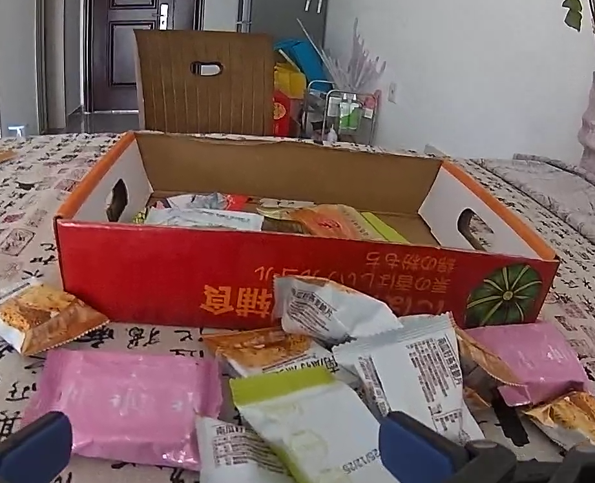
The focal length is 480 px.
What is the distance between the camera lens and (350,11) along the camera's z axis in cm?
252.2

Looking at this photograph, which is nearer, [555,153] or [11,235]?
[11,235]

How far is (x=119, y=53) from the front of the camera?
13.983 feet

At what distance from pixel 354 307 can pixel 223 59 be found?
1152 mm

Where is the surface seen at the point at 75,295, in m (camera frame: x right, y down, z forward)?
(-0.133, 0.031, 0.269)

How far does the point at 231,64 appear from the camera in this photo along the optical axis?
4.098 feet

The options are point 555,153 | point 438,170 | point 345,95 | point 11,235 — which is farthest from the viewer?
point 345,95

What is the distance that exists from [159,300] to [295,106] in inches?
95.02

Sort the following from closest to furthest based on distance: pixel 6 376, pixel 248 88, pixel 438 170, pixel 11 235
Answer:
pixel 6 376, pixel 11 235, pixel 438 170, pixel 248 88

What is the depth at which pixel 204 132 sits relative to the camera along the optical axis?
4.136 ft

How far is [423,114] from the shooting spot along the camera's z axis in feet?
5.78

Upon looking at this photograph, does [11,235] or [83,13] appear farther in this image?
[83,13]

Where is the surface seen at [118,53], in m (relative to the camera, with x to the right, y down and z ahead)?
(-1.676, -1.894, 4.261)

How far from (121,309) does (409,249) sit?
0.574ft

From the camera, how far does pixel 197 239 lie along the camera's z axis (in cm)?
25.8

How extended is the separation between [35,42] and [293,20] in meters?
1.81

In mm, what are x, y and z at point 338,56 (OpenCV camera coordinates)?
(267, -1107, 2747)

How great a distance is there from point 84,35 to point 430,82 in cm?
375.3

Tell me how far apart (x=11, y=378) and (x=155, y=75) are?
3.536 ft

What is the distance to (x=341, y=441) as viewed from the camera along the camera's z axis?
0.18 m

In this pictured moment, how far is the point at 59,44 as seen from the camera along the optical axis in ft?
11.16

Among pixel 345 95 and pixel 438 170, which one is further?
pixel 345 95

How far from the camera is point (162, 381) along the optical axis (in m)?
0.21
